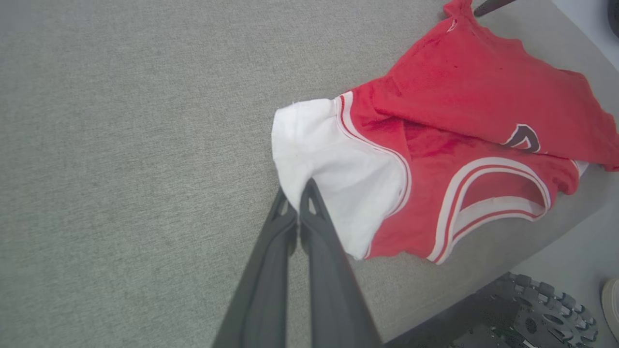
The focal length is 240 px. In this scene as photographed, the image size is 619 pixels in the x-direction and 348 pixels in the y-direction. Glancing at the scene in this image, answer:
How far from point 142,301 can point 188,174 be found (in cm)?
9.1

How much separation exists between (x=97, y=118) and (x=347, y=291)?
9.16 inches

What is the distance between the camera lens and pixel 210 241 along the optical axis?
17.3 centimetres

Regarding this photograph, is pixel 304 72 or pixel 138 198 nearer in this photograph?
pixel 138 198

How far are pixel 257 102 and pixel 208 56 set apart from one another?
0.231ft

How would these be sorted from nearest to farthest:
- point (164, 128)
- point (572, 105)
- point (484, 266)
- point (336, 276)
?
point (336, 276) < point (164, 128) < point (484, 266) < point (572, 105)

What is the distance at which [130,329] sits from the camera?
0.489 feet

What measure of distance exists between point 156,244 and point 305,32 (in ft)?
0.811

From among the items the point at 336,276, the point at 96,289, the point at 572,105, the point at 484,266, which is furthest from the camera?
the point at 572,105

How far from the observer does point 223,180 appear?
18.7 centimetres

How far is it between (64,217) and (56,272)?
37 millimetres

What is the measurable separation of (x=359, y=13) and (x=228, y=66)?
0.179 meters

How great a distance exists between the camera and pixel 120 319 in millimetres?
149

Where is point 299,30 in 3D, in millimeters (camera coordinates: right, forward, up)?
(-10, 260, 151)

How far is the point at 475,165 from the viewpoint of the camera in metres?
0.223

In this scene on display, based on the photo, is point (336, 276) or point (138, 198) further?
point (138, 198)

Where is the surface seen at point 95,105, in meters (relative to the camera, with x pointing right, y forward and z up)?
(-0.177, 0.191, 0.052)

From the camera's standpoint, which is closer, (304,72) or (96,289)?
(96,289)

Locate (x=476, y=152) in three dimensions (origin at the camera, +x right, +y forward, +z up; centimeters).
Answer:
(16.5, 23.1, 1.4)

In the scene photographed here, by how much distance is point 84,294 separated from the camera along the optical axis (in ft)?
0.488

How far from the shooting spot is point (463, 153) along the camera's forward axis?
0.747ft

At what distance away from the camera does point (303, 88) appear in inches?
9.03

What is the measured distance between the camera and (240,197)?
0.185 meters
